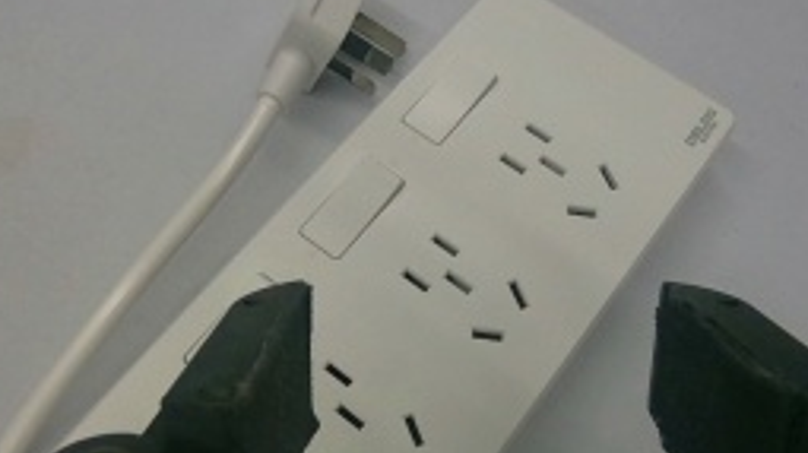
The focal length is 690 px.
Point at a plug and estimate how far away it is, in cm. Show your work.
Location: (334, 39)
Edge pixels: (292, 14), (388, 71)
Size in pixels = sqrt((388 - 292)^2 + (71 - 14)^2) = 112 px
Real size ≈ 3.4 cm
Depth = focal length * real size / size in pixels = 690 * 3.4 / 112 = 20.9 cm
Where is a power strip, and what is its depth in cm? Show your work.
Location: (464, 229)
Edge pixels: (259, 235), (515, 427)
Size in pixels = sqrt((515 - 259)^2 + (427 - 235)^2) = 320 px
Real size ≈ 8.3 cm
Depth = focal length * real size / size in pixels = 690 * 8.3 / 320 = 17.9 cm
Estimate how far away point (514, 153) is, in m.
0.192
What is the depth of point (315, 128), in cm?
22.3
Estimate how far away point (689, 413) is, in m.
0.091
